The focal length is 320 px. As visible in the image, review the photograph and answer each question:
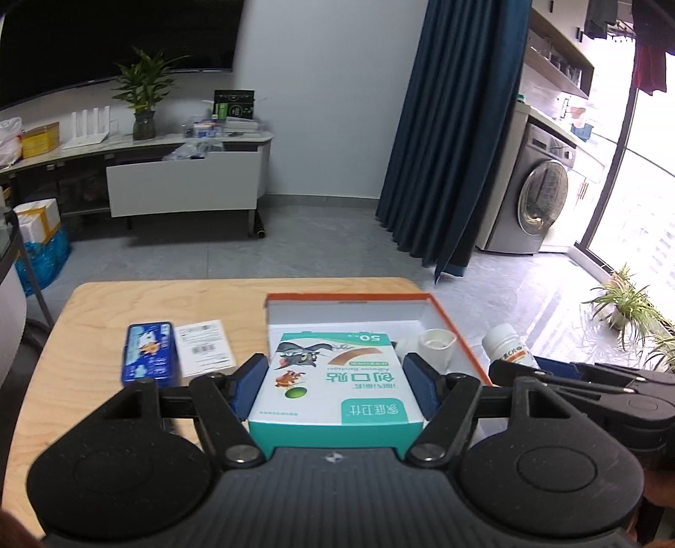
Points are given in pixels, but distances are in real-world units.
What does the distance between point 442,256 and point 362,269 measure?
0.346 metres

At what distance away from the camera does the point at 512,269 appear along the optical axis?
5.387 feet

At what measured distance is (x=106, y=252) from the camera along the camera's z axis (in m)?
1.093

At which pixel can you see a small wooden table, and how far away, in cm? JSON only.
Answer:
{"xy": [168, 303], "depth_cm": 39.9}

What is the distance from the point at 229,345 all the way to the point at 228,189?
94.0cm

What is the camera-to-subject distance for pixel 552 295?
148.6cm

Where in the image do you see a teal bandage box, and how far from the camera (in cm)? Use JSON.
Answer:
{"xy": [335, 379], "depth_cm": 11.6}

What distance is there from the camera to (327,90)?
1379 millimetres

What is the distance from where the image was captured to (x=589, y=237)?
2.007m

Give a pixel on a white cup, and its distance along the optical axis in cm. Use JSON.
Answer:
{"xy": [436, 346], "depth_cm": 35.4}

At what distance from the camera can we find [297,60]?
48.72 inches

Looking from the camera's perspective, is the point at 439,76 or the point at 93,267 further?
the point at 439,76

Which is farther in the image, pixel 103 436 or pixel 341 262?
pixel 341 262

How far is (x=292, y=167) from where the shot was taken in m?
1.612

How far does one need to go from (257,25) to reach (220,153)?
76.3 cm

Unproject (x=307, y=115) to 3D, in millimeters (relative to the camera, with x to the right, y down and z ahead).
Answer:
(-150, -895, 1442)

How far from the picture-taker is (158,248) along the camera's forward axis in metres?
1.189

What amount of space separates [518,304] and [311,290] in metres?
1.248

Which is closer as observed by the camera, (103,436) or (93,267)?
(103,436)

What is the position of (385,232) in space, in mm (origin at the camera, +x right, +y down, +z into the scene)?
(270, -305, 1687)
